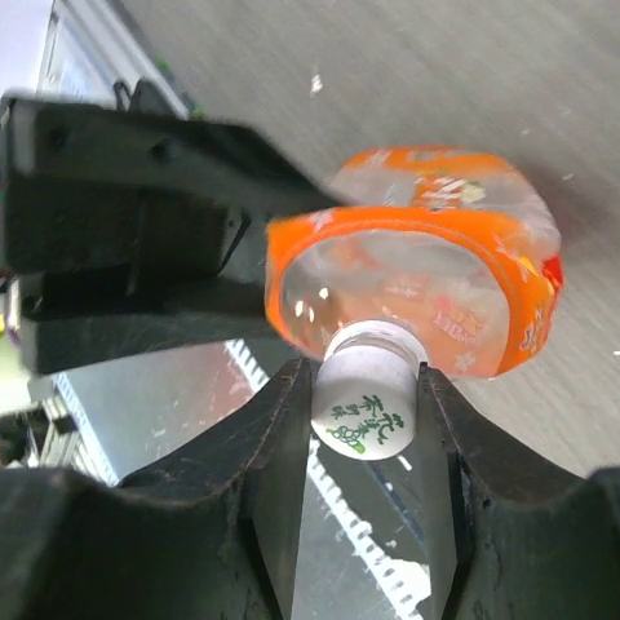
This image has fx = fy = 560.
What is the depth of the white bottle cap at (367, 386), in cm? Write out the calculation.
Physical span ≈ 3.6 cm
Edges: (355, 457), (379, 321)
Apparent span = √((379 − 355)² + (457 − 321)²) = 138 px
Depth = focal length × physical span / apparent span = 560 × 3.6 / 138 = 14.6 cm
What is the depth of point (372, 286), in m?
0.183
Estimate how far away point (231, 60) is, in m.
0.448
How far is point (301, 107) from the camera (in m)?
0.407
